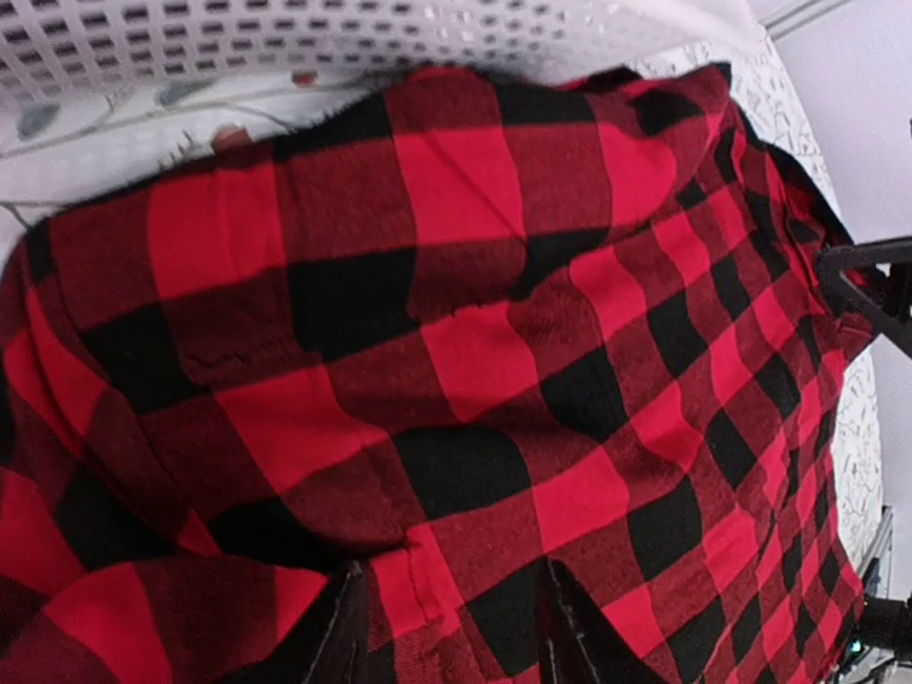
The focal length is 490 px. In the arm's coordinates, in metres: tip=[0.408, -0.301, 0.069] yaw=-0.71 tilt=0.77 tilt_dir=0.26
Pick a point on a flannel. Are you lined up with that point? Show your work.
Flannel: at (451, 335)
Spot straight below the gripper: (366, 526)
Error right in the picture ≈ 0.033 m
Error up in the picture ≈ 0.064 m
Picture right, in the arm's axes = (cos(yaw), sin(yaw)) = (cos(-0.71), sin(-0.71)) = (0.758, -0.652)
Picture up, in the arm's axes = (-sin(yaw), cos(yaw)) = (0.652, 0.758)
Move = error right × picture right + error up × picture up = 0.033 × (0.758, -0.652) + 0.064 × (0.652, 0.758) = (0.067, 0.027) m
Goal = tip + move = (0.408, -0.301) + (0.067, 0.027) = (0.475, -0.274) m
Length of the move = √(0.067² + 0.027²) = 0.072 m
Lined up (within 0.02 m)? 0.072 ≥ 0.02, so no
